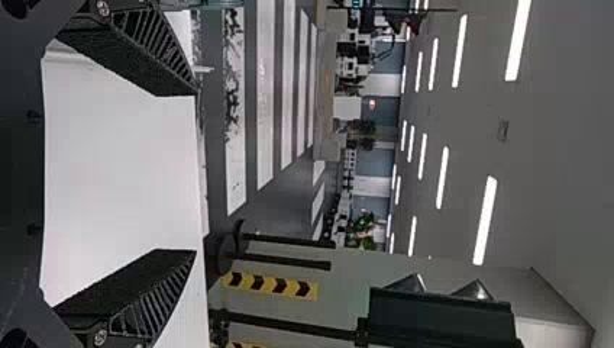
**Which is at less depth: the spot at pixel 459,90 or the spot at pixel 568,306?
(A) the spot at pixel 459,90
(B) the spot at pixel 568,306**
(B) the spot at pixel 568,306

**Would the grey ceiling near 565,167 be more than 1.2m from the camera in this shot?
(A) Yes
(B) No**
(A) Yes

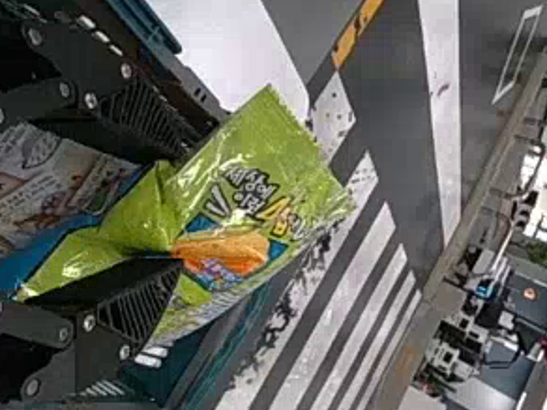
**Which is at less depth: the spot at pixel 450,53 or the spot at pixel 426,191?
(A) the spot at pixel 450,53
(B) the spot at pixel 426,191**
(A) the spot at pixel 450,53

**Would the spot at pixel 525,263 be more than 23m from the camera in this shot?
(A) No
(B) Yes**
(A) No

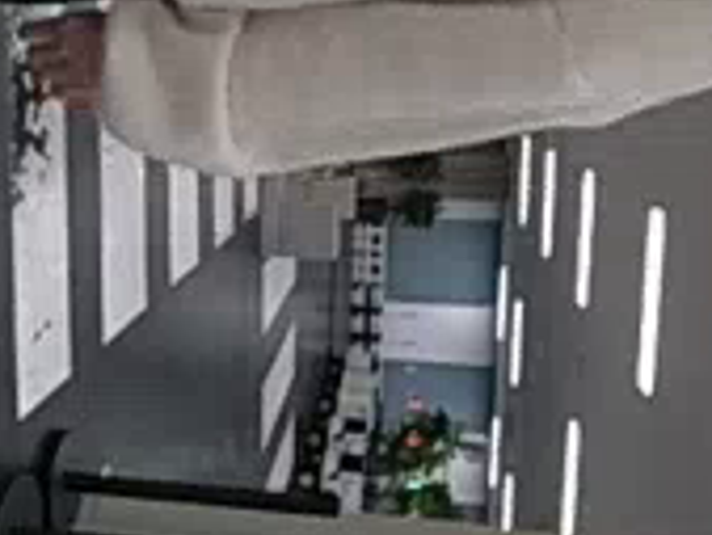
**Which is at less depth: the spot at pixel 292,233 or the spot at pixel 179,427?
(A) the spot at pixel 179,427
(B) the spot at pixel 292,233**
(A) the spot at pixel 179,427

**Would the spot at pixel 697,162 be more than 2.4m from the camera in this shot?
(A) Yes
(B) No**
(A) Yes

